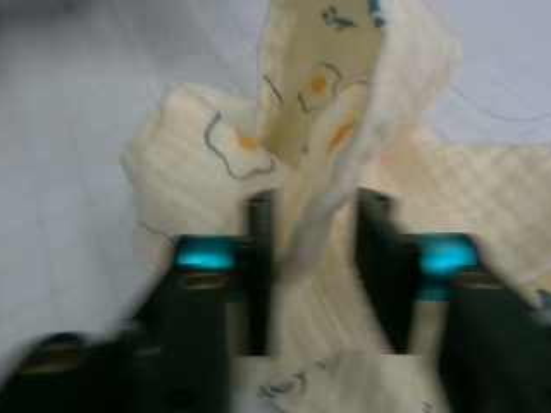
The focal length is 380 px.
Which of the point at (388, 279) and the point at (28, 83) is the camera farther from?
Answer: The point at (28, 83) is more distant.
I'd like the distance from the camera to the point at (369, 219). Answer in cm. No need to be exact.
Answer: 9 cm from the camera.
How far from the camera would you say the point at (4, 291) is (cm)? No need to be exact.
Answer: Close to 16 cm.
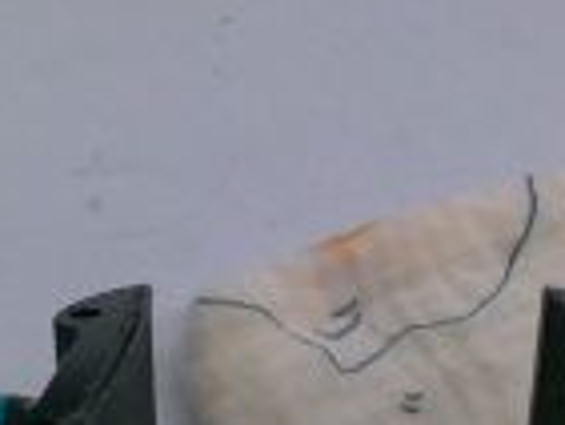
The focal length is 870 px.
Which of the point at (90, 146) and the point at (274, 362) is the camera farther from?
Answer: The point at (90, 146) is more distant.
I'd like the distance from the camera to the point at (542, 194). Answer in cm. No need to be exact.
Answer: 18 cm from the camera.
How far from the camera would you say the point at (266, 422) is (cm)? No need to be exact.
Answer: Close to 14 cm.
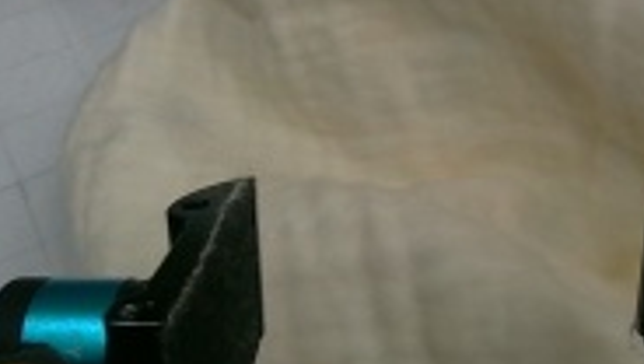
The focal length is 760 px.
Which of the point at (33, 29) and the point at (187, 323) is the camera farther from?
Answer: The point at (33, 29) is more distant.
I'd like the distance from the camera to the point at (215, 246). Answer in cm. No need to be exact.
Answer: 8 cm from the camera.
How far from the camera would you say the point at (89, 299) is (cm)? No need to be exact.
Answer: Close to 8 cm.
